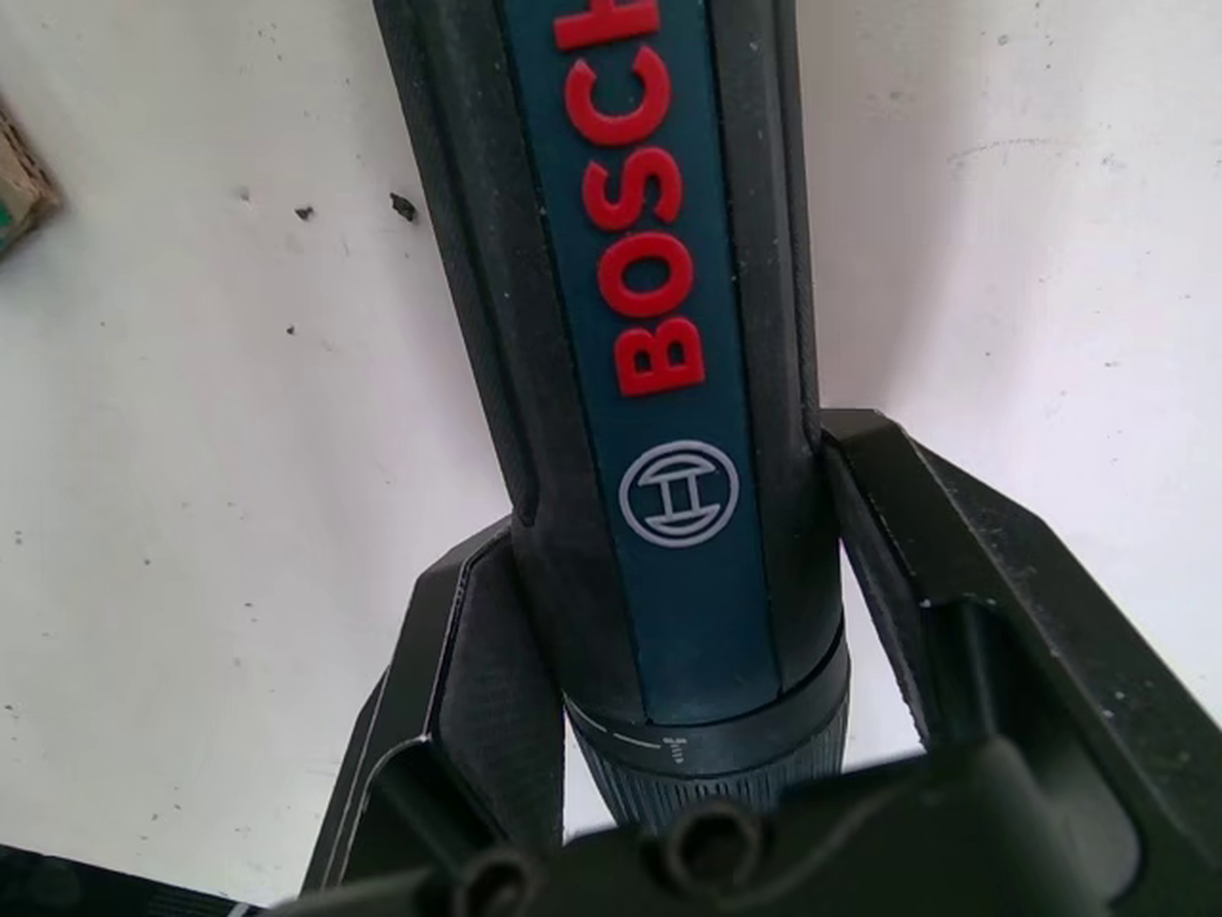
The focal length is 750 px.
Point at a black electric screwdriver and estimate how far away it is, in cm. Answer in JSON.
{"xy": [608, 144], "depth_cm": 6.2}
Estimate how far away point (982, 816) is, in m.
0.054
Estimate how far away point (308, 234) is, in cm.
9.8
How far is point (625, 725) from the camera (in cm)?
9.1
